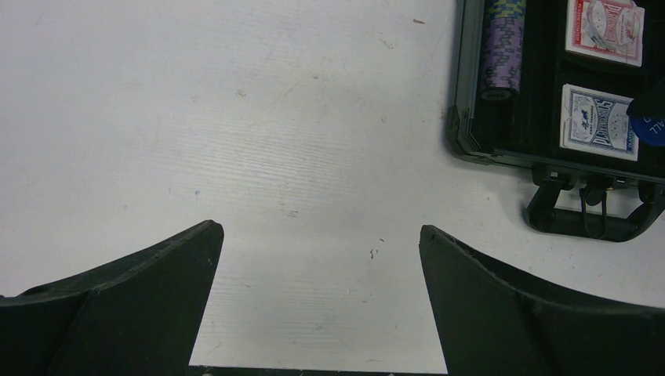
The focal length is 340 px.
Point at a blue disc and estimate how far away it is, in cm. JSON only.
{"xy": [647, 127], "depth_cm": 28.4}
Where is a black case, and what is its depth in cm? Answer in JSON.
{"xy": [502, 132], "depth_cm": 32.7}
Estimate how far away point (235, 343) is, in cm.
29.7
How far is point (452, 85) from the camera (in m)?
0.346
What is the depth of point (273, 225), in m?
0.309
